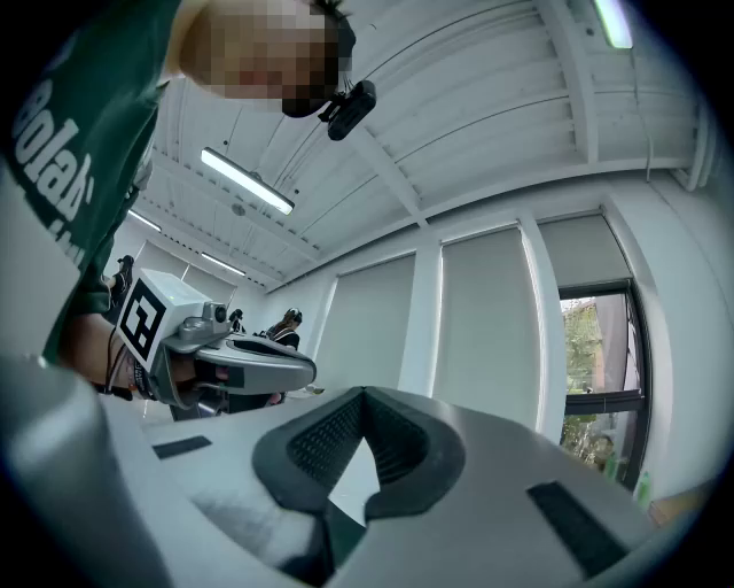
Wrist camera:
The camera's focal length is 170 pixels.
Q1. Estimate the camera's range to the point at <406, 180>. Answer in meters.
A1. 1.42

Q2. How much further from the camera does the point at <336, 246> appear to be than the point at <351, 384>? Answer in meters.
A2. 0.74

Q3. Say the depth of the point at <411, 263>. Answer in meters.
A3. 1.84

